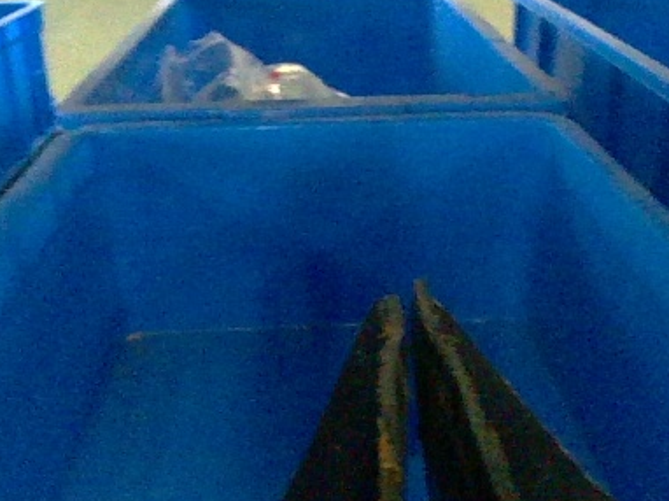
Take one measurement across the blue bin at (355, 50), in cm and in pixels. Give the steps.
True size ≈ 34.1 cm
Edges: (107, 58), (510, 46)
Apparent size = √((510 − 107)² + (58 − 46)²) = 403 px
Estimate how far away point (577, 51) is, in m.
0.691
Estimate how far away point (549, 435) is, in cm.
7.3
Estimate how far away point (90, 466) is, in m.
0.395
